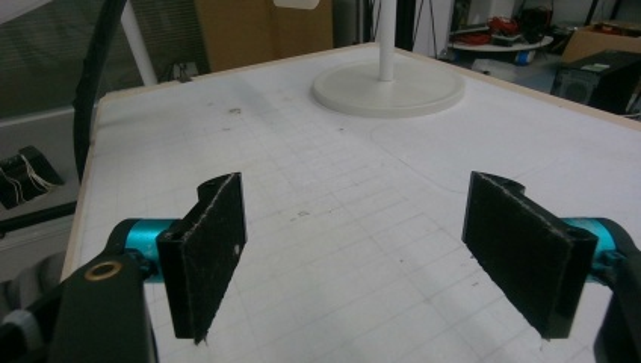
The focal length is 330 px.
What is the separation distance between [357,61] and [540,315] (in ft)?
1.895

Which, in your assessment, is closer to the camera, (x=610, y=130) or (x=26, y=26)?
(x=610, y=130)

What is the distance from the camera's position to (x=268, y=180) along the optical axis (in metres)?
0.299

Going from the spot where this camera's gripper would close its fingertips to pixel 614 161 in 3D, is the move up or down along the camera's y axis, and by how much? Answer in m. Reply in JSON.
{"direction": "up", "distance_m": 0.024}

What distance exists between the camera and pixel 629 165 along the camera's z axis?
281 millimetres

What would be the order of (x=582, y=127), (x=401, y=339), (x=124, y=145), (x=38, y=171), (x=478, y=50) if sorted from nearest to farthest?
(x=401, y=339) < (x=582, y=127) < (x=124, y=145) < (x=38, y=171) < (x=478, y=50)

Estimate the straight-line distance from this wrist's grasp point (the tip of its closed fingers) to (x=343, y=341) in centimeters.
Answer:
9.8

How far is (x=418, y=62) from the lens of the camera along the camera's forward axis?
0.523 metres

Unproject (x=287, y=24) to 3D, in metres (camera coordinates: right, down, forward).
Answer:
(-0.175, -0.844, 1.775)

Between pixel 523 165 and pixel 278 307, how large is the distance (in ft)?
0.805

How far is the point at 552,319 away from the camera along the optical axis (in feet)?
0.224

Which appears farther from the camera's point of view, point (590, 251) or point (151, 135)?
point (151, 135)

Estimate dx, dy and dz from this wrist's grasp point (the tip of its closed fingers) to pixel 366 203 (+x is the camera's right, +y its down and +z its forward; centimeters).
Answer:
(2.8, 1.2, 15.1)

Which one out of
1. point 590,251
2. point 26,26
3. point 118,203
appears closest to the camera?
point 590,251

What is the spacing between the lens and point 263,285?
0.205 metres

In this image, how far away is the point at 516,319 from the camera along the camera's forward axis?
0.175 meters

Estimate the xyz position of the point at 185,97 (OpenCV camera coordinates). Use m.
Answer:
(-0.204, -0.126, 0.494)

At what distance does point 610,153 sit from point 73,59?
2.954m

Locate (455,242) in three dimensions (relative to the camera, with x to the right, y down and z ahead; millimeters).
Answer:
(92, 42, 222)

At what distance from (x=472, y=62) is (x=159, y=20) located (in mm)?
2325

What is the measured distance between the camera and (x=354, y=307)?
0.188m

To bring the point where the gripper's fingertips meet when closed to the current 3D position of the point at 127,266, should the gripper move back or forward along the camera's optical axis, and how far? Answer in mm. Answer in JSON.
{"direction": "back", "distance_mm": 49}

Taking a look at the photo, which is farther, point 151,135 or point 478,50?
point 478,50

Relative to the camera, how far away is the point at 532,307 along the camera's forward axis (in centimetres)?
7.3

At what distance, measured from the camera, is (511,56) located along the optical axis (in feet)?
8.604

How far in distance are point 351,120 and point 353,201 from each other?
154 mm

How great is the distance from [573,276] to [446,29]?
259.1cm
